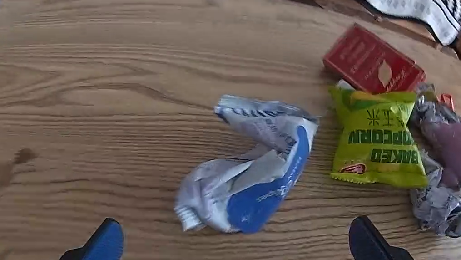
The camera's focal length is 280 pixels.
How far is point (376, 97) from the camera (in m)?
0.195
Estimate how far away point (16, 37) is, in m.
0.233
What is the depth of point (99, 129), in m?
0.184
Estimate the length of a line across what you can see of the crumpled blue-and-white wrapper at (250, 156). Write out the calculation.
Physical size ≈ 7.8 cm
Endpoints: (218, 230), (275, 100)
Size in the image = √((275 − 218)² + (230 − 100)²) = 142 px
